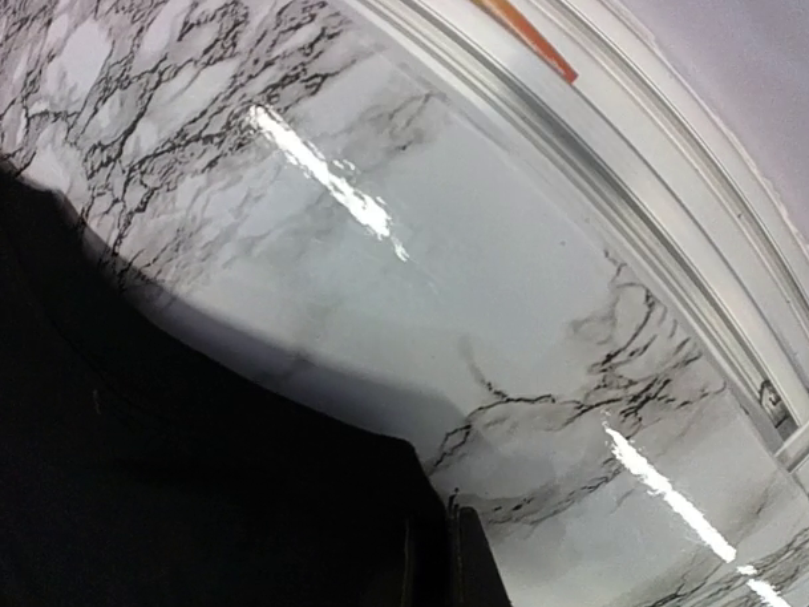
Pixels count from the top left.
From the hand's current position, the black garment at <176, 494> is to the left.
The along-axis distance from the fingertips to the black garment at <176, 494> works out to 0.6cm.
